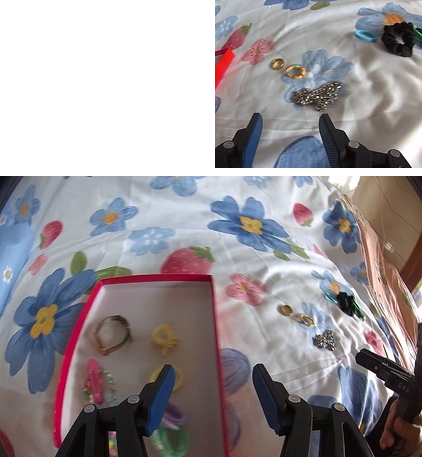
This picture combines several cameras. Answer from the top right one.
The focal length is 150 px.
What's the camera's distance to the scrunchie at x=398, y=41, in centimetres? ~21.1 cm
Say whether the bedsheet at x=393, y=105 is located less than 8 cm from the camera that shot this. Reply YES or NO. NO
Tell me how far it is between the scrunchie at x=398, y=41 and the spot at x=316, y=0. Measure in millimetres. ~271 mm
